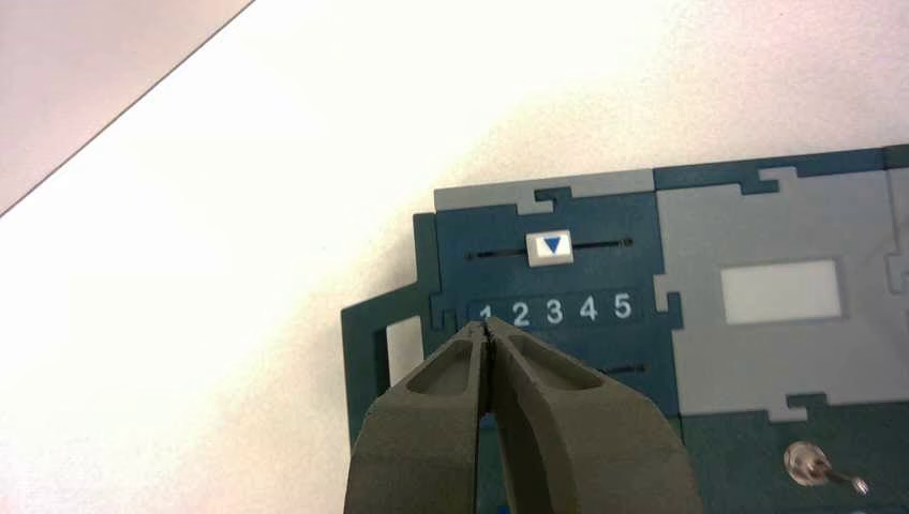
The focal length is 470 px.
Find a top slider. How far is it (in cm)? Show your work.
Pixel: (549, 246)
Opposite edges: (526, 250), (571, 246)
Apparent size = √((571 - 526)² + (250 - 246)²) = 45 px
True size ≈ 1.9 cm
Distance = focal length × true size / apparent size = 470 × 1.9 / 45 = 19.8 cm
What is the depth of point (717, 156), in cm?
28.9
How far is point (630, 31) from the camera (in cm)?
29.7
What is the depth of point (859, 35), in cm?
28.7
